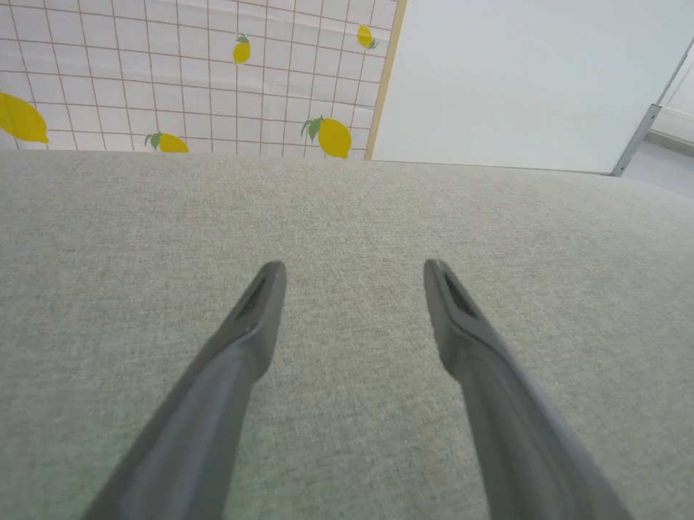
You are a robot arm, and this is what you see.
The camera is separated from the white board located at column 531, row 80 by 103 centimetres.
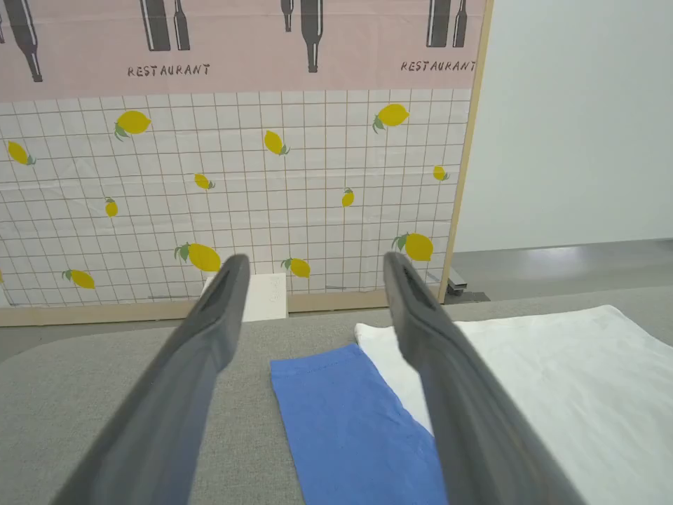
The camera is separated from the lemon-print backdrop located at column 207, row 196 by 82 centimetres.
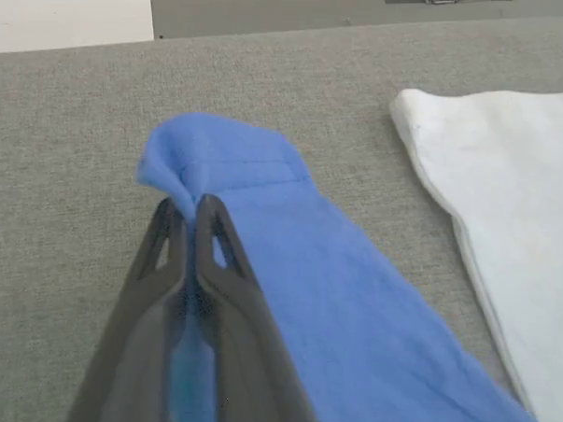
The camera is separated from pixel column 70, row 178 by 18 centimetres.
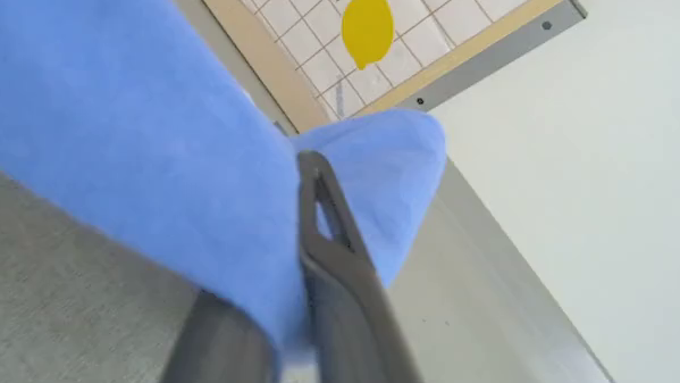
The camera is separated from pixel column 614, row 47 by 73 centimetres.
